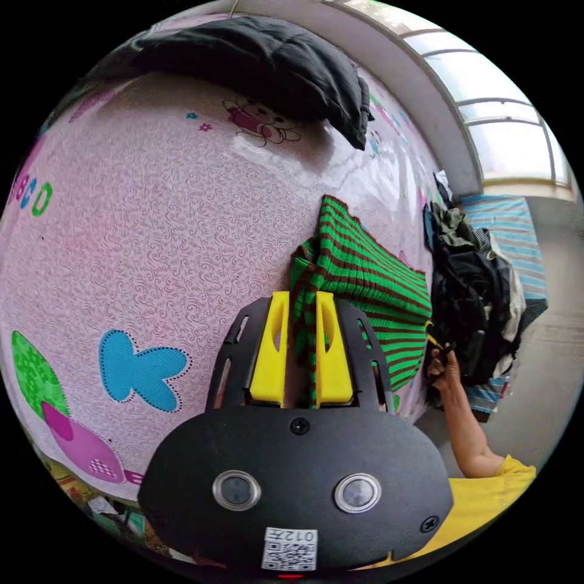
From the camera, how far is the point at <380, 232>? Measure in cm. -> 32.9 cm
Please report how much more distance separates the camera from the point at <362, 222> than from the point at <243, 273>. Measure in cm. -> 11.0 cm
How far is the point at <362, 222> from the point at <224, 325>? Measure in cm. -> 29.1 cm
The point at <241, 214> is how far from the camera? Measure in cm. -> 17.5 cm
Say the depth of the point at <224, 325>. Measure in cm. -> 17.3 cm
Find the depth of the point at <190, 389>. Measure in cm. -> 15.1 cm
